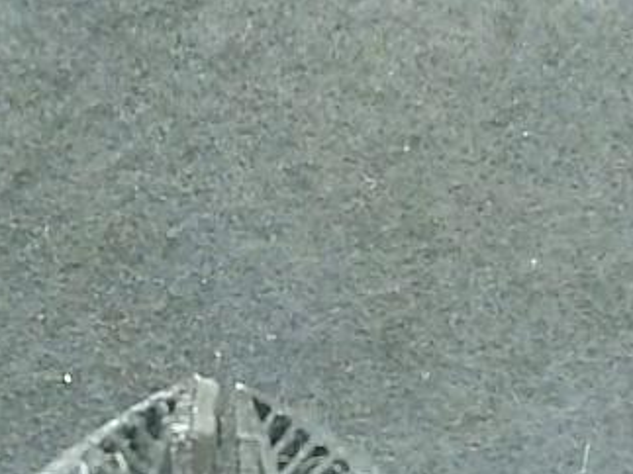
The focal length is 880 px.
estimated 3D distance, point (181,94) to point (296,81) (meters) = 0.02
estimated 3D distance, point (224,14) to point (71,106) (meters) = 0.03
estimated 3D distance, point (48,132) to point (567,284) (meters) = 0.09
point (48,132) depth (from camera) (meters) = 0.14
